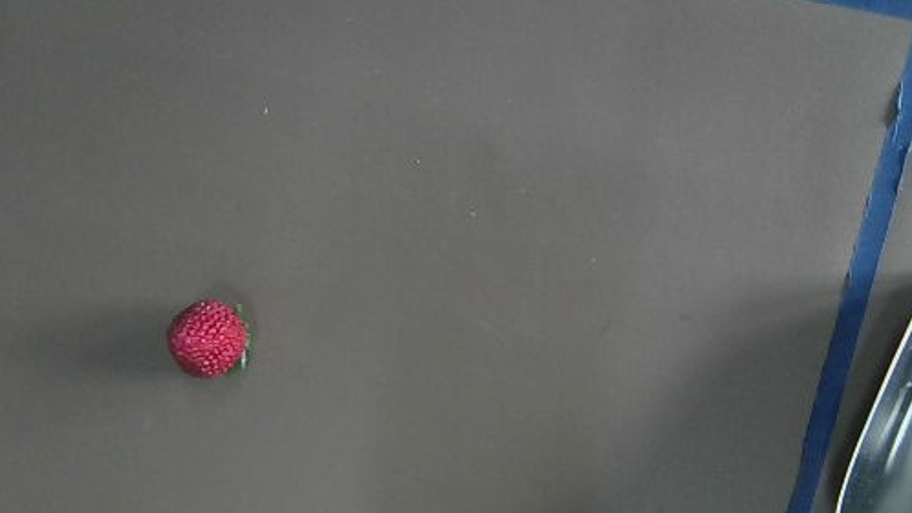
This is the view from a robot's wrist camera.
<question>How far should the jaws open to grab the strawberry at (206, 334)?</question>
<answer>Approx. 0.031 metres</answer>
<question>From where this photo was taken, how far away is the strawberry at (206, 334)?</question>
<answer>Approx. 0.345 metres</answer>
